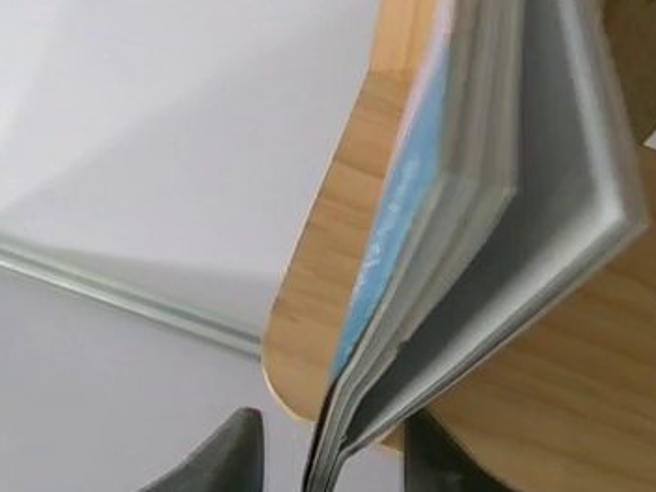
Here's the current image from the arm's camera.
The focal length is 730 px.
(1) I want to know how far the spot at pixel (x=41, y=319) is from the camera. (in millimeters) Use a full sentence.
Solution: From where the picture was taken, the spot at pixel (x=41, y=319) is about 838 millimeters away.
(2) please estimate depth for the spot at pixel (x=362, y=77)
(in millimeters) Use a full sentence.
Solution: The range from the camera to the spot at pixel (x=362, y=77) is 477 millimeters.
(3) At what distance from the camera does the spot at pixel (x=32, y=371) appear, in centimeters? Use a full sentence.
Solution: The distance between the lens and the spot at pixel (x=32, y=371) is 80.6 centimeters.
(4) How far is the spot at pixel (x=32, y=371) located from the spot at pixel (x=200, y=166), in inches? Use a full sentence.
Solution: The segment joining the spot at pixel (x=32, y=371) and the spot at pixel (x=200, y=166) has a length of 14.0 inches.
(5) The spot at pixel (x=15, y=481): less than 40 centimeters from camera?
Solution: No.
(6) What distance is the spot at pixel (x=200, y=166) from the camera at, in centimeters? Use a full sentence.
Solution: The spot at pixel (x=200, y=166) lies at roughly 61.5 centimeters from the camera.
